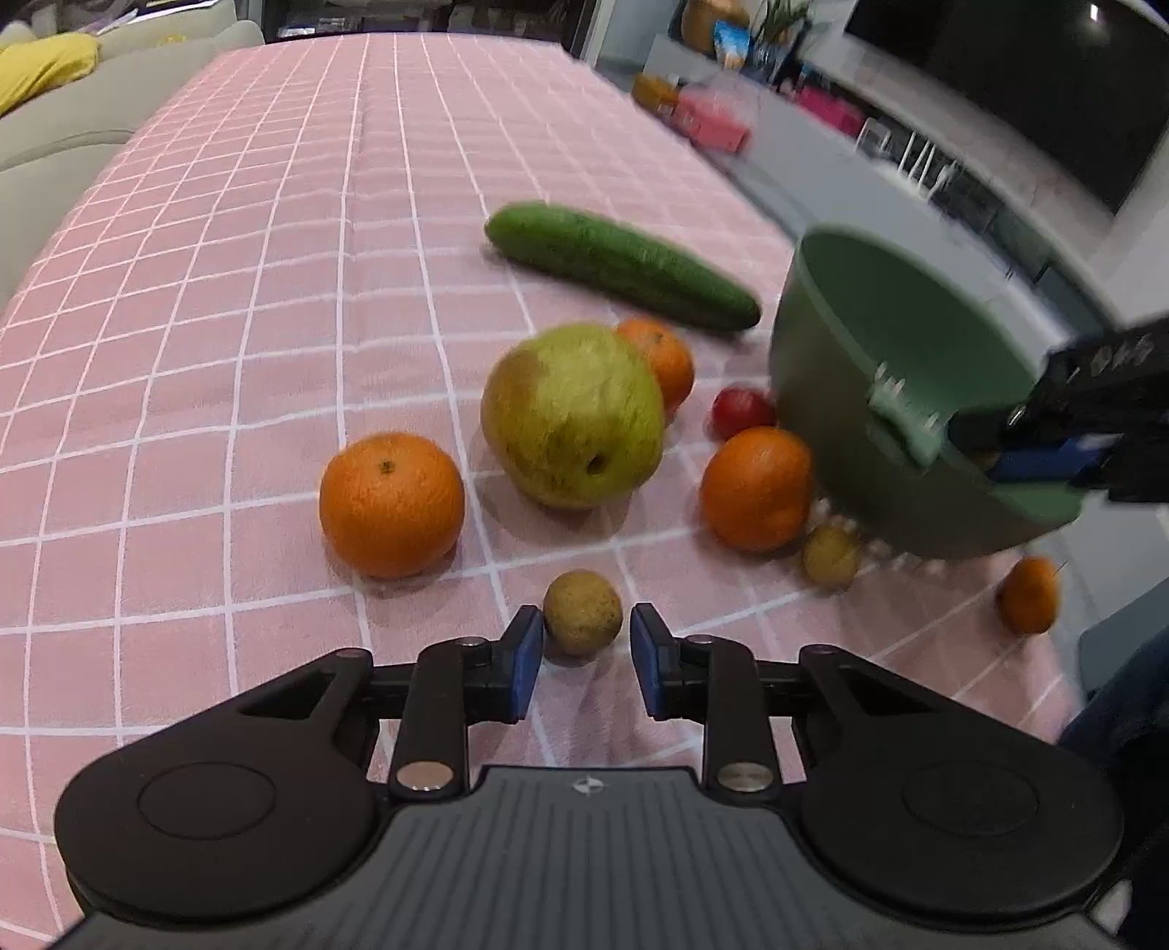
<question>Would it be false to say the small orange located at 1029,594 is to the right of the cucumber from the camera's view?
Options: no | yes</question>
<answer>no</answer>
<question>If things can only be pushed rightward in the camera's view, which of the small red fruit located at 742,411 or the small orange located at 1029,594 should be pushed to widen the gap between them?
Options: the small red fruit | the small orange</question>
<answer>the small orange</answer>
